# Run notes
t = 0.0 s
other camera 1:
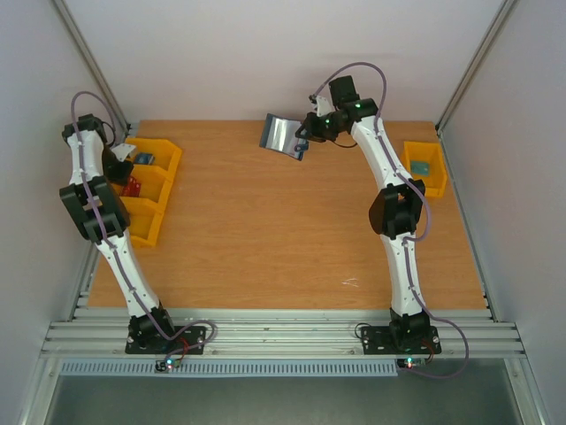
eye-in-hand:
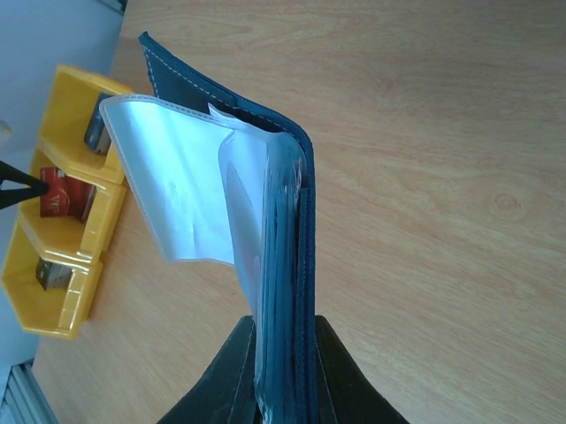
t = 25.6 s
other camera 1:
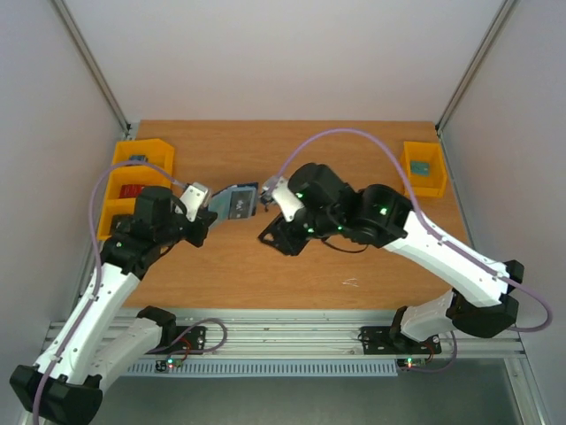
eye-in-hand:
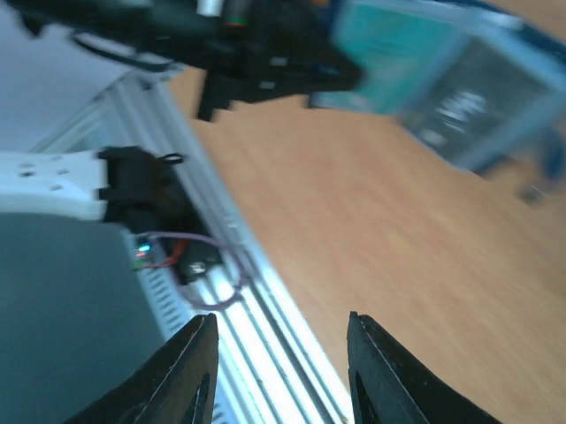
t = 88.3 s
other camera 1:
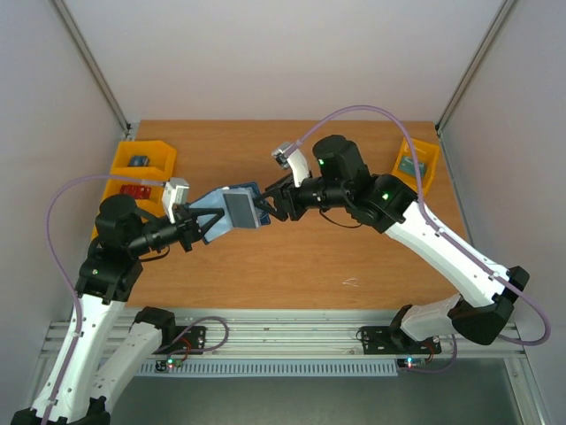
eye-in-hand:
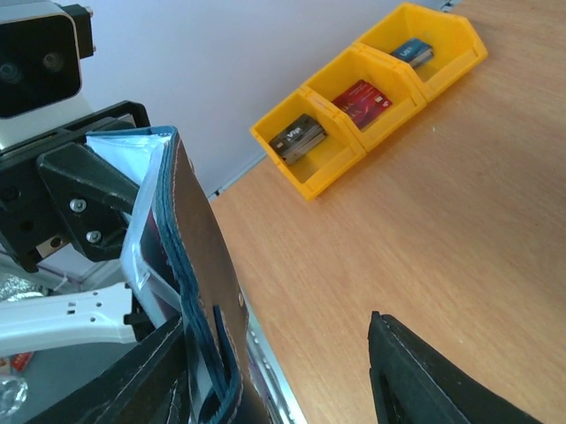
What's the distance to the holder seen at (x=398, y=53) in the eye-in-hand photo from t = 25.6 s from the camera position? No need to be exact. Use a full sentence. Relative to the camera, the holder seen at (x=398, y=53) in the eye-in-hand photo from t = 25.6 s sits at a depth of 8 inches.
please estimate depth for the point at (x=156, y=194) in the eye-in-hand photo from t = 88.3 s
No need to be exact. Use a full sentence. The point at (x=156, y=194) in the eye-in-hand photo from t = 88.3 s has a depth from the camera of 4 inches.
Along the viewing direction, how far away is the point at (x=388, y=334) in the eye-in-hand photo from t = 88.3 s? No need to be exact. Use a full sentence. The point at (x=388, y=334) in the eye-in-hand photo from t = 88.3 s lies at roughly 3 inches from the camera.
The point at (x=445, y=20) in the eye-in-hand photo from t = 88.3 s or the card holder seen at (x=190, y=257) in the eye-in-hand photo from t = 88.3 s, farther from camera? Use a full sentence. Between the point at (x=445, y=20) in the eye-in-hand photo from t = 88.3 s and the card holder seen at (x=190, y=257) in the eye-in-hand photo from t = 88.3 s, the greater distance from the camera belongs to the point at (x=445, y=20) in the eye-in-hand photo from t = 88.3 s.
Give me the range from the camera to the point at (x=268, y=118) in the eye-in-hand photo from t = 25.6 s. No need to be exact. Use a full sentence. The camera is separated from the point at (x=268, y=118) in the eye-in-hand photo from t = 25.6 s by 20 inches.
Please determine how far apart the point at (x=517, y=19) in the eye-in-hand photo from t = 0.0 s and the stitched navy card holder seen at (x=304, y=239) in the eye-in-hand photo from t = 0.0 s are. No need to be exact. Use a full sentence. The segment joining the point at (x=517, y=19) in the eye-in-hand photo from t = 0.0 s and the stitched navy card holder seen at (x=304, y=239) in the eye-in-hand photo from t = 0.0 s has a length of 10 inches.
